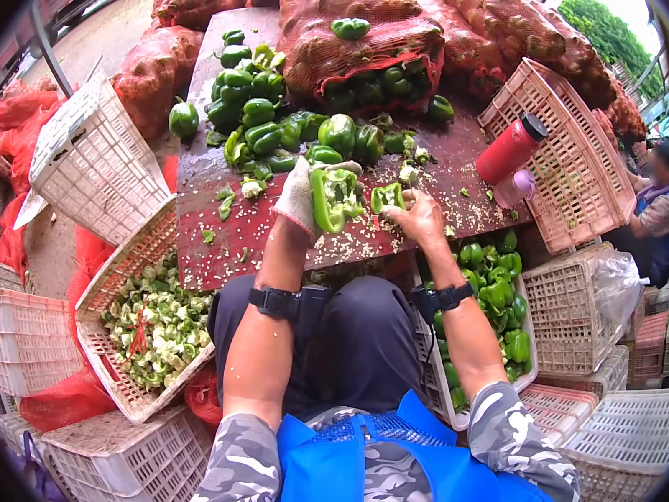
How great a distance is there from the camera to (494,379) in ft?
1.000

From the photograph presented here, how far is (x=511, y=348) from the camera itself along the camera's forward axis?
21.98 inches

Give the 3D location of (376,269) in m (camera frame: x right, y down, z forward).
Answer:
(0.136, 0.059, 0.820)

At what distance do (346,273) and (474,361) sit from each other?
0.533m

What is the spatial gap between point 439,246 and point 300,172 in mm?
244

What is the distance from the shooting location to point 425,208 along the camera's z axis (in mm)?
421

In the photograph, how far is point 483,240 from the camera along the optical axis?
61.4 cm

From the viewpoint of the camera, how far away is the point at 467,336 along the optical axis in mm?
348

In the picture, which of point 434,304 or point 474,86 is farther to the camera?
point 474,86

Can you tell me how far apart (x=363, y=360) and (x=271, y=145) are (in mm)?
441

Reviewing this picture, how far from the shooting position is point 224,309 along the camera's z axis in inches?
14.12

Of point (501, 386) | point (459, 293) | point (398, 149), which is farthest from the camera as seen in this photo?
point (398, 149)

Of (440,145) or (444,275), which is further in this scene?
(440,145)

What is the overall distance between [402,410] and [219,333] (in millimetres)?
312

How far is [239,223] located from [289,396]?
34.2cm

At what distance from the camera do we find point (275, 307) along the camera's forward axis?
1.044 ft

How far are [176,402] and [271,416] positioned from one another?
464 mm

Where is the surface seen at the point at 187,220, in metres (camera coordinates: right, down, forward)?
(-0.304, -0.061, 0.468)

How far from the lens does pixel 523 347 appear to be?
530 mm

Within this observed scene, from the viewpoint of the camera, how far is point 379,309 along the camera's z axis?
35.3cm

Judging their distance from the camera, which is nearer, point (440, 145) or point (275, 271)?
point (275, 271)

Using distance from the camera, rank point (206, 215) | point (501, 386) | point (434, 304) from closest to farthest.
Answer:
1. point (501, 386)
2. point (434, 304)
3. point (206, 215)

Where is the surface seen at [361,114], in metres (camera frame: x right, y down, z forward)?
(0.066, -0.339, 0.575)
